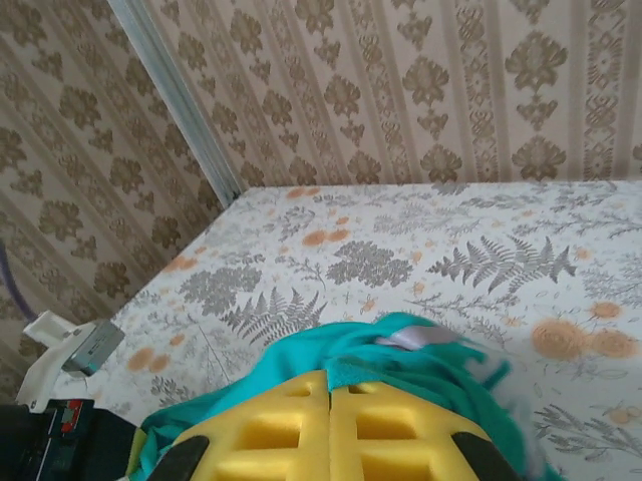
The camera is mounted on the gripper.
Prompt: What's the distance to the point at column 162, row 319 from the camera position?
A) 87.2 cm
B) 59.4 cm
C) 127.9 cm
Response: B

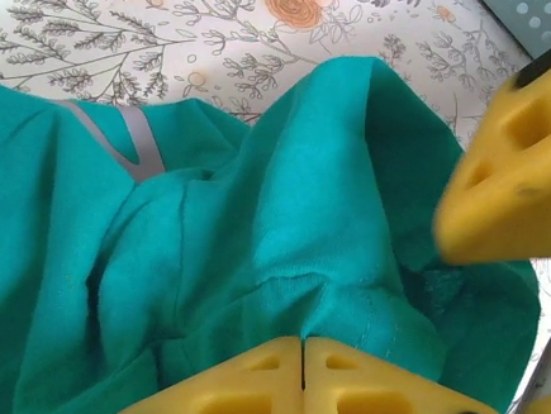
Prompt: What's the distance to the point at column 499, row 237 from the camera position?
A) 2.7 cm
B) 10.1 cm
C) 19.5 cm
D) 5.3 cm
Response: B

